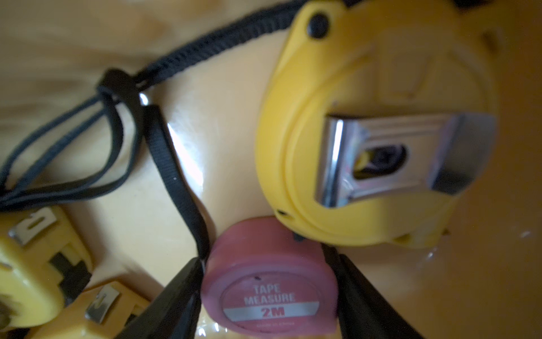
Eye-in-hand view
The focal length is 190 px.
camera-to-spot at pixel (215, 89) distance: 2.5 inches
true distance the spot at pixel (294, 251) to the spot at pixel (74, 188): 3.5 inches
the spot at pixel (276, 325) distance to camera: 3.4 inches
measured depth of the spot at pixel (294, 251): 2.8 inches
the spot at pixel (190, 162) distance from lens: 2.9 inches
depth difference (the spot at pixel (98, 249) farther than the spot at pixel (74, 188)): 0.8 inches
